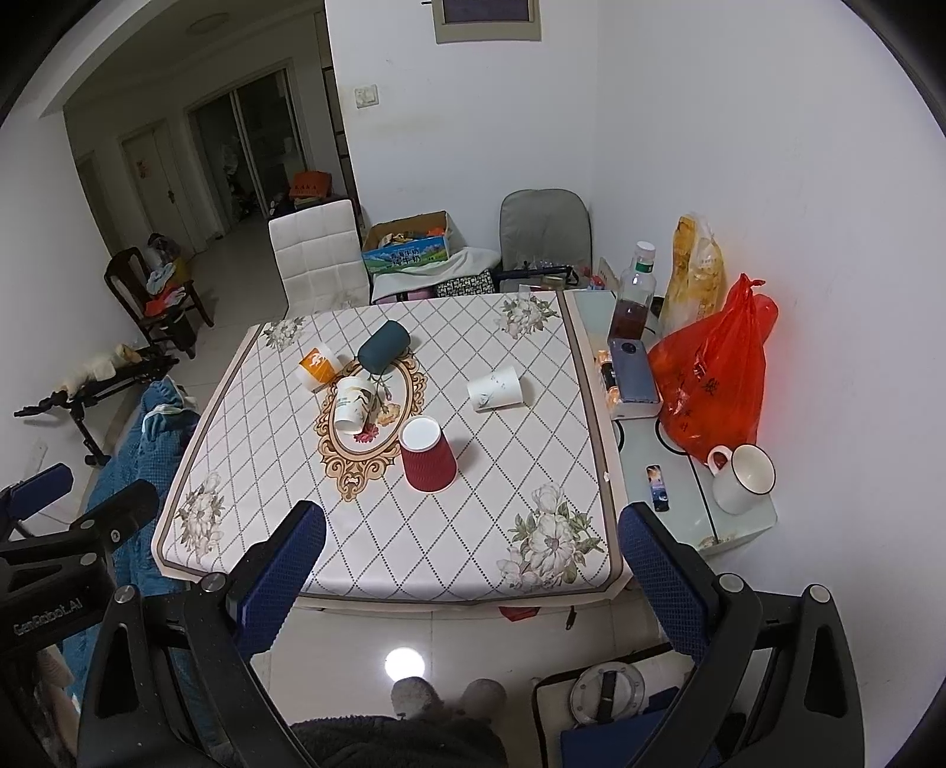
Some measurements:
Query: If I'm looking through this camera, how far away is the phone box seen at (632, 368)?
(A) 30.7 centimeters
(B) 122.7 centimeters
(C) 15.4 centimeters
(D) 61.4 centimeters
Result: (D)
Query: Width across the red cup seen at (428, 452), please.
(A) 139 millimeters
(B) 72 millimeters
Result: (B)
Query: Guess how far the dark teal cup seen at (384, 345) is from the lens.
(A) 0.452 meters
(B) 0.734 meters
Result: (B)
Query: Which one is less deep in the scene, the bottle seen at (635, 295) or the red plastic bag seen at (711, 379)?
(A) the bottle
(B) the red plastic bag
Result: (B)
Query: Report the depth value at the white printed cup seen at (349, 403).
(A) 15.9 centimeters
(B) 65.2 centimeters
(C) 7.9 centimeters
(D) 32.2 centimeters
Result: (B)
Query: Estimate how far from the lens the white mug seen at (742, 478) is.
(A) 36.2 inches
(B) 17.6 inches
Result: (B)
